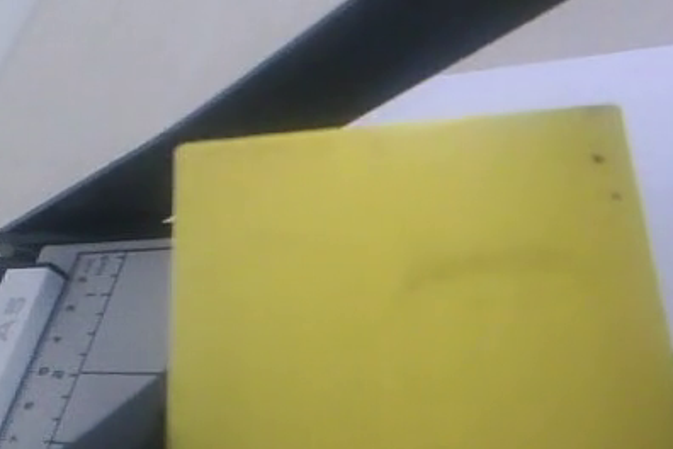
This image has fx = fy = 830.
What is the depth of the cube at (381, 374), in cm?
10.3
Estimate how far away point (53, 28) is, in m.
0.446
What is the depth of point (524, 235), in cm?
10.8
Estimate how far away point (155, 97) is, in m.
0.376
